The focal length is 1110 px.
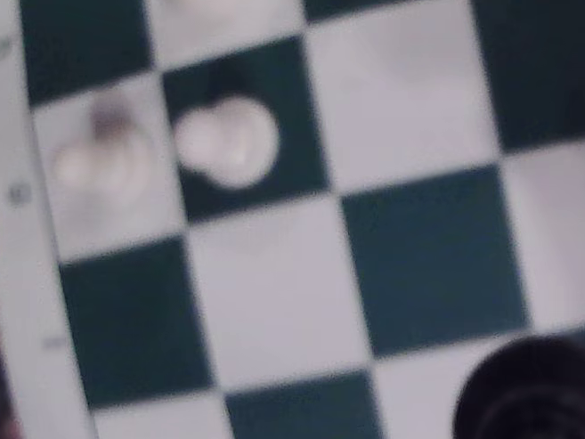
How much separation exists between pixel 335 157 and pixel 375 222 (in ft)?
0.056

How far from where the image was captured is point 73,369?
0.266 metres

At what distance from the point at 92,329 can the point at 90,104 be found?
0.054m

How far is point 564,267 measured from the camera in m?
0.232

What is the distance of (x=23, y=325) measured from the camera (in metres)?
0.269

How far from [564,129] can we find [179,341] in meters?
0.101

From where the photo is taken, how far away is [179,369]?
0.258 m

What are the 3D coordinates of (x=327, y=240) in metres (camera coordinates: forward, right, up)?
(0.246, 0.008, -0.005)

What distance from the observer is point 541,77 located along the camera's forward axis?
232 millimetres

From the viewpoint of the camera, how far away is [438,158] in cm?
23.9

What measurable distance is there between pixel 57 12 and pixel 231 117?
6.0 cm

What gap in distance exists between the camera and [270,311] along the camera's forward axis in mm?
251

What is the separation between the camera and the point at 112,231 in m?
0.261

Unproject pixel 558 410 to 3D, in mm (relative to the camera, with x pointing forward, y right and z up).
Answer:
(128, 32, -23)

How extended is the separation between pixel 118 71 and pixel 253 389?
0.083 metres

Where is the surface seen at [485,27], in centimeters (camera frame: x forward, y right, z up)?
(23.5, 4.1, 4.2)

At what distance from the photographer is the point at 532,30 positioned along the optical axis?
23.2 cm
